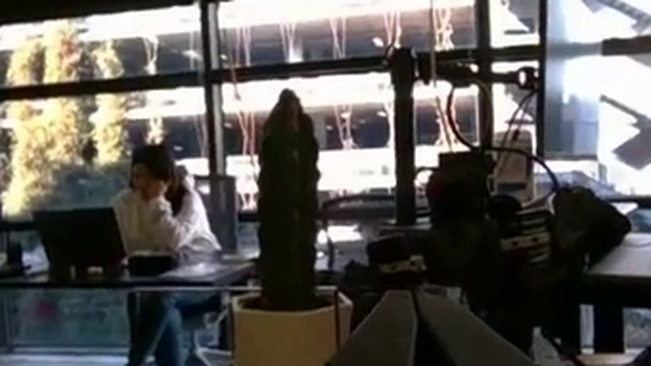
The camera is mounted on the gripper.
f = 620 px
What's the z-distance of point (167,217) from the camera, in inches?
103.3 in from the camera.
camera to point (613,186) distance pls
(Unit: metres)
I'd estimate 3.110 m.
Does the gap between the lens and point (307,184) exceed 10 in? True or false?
True.
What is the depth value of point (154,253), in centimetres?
Point (154,253) sits about 242.4 cm away.
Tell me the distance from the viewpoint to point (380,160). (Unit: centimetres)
It's 334.3 cm away.
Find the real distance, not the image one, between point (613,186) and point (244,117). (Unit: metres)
1.985 m or so.
